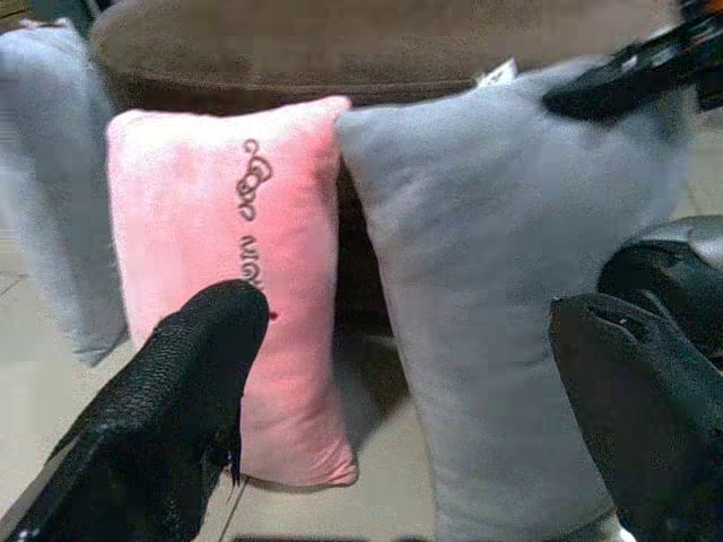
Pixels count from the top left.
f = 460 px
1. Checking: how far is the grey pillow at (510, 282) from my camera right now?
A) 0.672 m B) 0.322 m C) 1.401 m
B)
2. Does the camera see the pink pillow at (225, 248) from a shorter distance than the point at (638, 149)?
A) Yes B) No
B)
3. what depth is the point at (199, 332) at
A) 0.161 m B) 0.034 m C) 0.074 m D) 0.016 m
C)
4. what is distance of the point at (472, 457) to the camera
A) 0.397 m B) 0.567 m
A)
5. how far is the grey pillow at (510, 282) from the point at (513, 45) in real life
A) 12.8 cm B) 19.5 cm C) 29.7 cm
B)
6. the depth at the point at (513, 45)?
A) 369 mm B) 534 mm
A)
